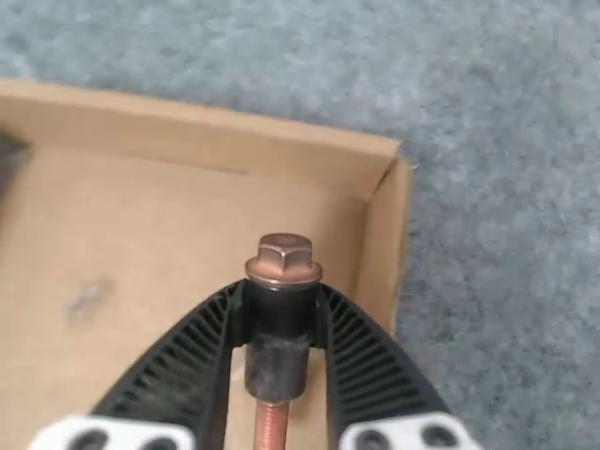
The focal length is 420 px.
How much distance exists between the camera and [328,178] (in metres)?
0.17

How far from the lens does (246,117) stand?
14.8 centimetres

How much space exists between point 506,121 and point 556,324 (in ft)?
0.30

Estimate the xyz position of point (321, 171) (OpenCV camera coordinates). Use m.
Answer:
(0.005, -0.022, 0.168)

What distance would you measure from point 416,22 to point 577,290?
140mm

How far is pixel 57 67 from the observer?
0.636ft

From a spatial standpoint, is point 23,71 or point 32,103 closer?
point 32,103

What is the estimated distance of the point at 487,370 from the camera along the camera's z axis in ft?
0.55

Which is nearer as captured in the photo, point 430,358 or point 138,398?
point 138,398

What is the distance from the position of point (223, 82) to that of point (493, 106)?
0.12 m

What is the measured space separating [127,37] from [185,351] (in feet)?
0.54

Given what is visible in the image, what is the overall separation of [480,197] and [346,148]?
0.07m

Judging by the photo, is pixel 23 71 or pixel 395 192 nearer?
pixel 395 192

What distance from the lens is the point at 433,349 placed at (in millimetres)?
168

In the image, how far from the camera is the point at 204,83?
7.61 inches

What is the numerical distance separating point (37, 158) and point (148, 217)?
0.185 feet

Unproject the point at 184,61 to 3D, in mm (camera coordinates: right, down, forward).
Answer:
(-58, -76, 196)

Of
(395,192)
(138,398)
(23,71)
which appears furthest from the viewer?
(23,71)

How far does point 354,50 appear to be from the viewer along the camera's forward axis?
0.653 ft

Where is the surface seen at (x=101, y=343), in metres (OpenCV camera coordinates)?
(-0.082, 0.047, 0.167)

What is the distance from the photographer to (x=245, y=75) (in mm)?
195

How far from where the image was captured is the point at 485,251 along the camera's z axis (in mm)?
178

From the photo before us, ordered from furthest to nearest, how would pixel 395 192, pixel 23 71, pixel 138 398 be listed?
pixel 23 71 → pixel 395 192 → pixel 138 398
